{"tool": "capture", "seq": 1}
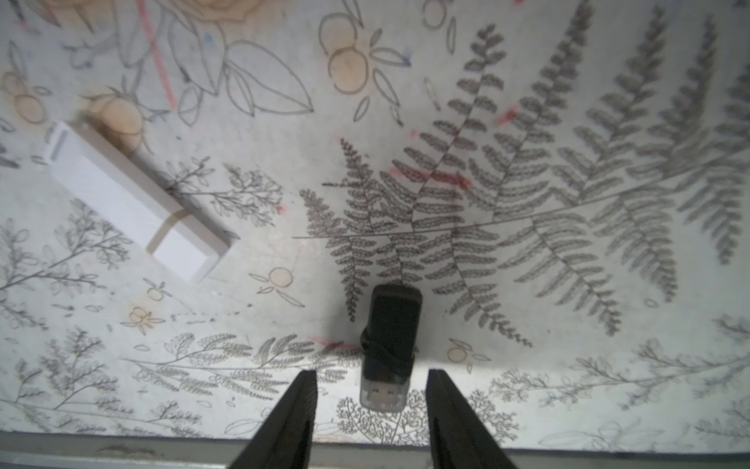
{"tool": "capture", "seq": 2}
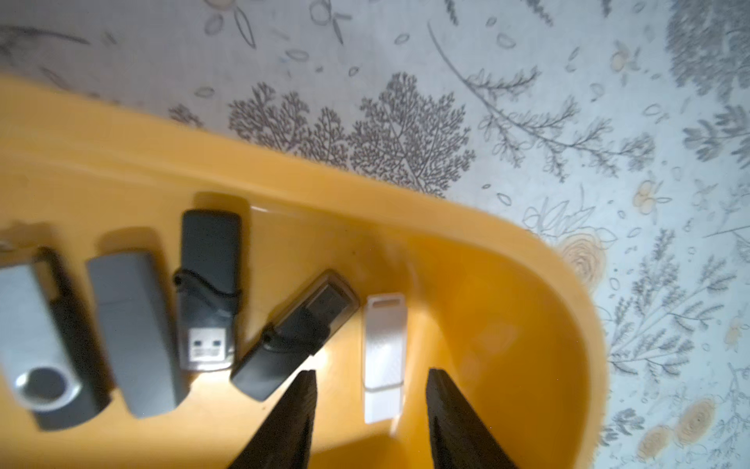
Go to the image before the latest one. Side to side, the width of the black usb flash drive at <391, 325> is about 0.8 inches.
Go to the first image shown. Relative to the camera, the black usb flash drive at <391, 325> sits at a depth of 3.7 inches.
